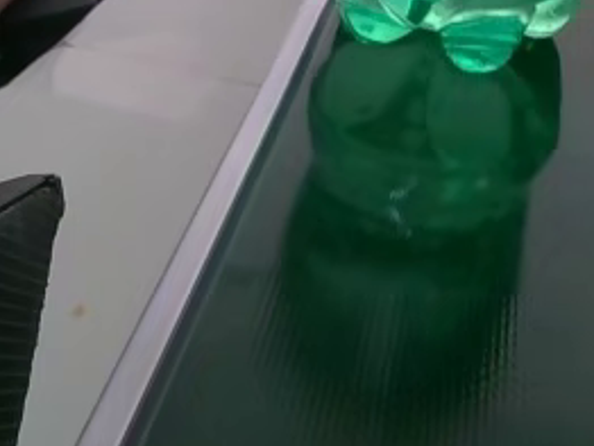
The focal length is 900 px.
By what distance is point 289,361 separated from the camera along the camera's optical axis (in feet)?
0.413

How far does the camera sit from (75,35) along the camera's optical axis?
1.185 feet

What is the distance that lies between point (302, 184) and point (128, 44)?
0.723ft

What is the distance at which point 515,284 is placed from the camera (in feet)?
0.444

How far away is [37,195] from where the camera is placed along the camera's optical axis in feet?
0.312

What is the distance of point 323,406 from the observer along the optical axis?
0.120 metres

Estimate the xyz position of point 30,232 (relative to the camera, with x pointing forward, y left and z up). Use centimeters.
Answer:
(9.3, 2.8, -0.1)

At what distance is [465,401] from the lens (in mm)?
120

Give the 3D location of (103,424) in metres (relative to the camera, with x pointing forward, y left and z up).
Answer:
(0.116, 0.025, -0.025)

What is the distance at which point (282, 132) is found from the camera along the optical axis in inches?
6.69

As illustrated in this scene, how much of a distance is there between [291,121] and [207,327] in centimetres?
5.7

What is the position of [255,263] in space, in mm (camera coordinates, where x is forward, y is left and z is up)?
(140, 7, -6)

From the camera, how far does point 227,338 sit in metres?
0.129

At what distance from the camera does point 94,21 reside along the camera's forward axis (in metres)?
0.370
